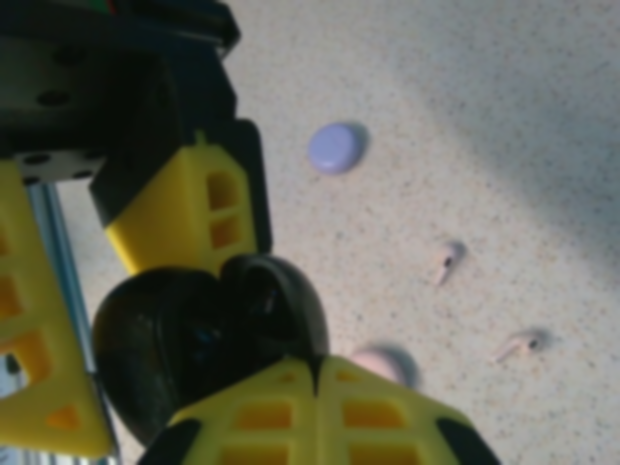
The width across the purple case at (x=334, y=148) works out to 4.8 cm.
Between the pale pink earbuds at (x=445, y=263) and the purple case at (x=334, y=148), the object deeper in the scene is the purple case.
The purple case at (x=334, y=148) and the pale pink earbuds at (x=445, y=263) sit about 13.9 cm from each other.
